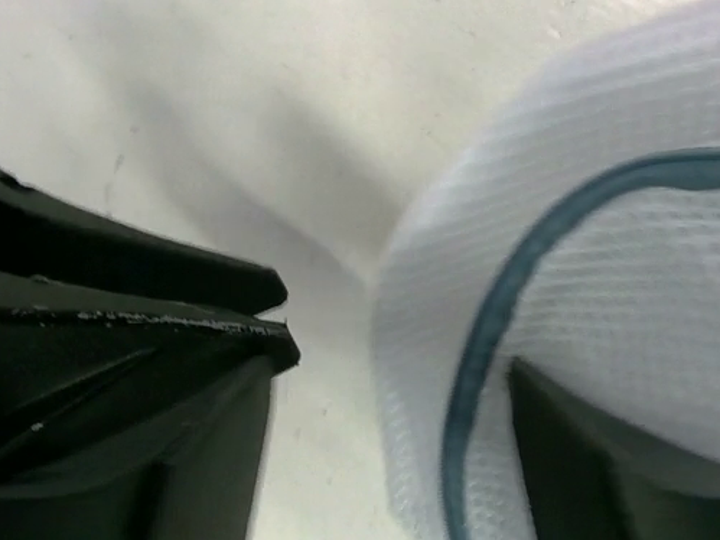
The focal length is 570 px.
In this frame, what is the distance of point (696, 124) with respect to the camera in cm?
11.4

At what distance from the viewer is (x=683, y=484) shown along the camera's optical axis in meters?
0.066

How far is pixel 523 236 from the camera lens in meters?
0.139

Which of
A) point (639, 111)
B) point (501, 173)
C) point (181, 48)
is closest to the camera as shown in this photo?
point (639, 111)

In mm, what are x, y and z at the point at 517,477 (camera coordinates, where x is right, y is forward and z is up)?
(40, 140, -52)

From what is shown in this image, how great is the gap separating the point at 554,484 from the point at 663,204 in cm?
6.3

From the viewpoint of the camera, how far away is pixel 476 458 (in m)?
0.151

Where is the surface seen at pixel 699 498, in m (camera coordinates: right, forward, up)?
(0.035, 0.056, -0.024)

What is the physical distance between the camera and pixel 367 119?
7.60 inches

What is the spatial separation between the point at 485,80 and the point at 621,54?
0.127ft

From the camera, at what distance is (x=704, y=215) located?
11.2cm

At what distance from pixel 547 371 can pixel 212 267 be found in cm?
9.9

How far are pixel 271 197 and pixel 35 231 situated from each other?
92 mm

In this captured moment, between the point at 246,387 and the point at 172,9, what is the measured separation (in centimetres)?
18.5

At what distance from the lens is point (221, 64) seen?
22.9 centimetres

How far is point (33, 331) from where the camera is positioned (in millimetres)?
129

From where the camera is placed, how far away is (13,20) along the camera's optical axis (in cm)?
31.6

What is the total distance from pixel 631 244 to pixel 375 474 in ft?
0.475

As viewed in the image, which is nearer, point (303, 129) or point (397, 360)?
point (397, 360)

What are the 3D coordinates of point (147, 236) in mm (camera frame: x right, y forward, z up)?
(-61, 168, 10)

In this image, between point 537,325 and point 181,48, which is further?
point 181,48

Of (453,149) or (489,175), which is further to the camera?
(453,149)

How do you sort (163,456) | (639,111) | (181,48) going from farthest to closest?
(181,48) > (639,111) > (163,456)
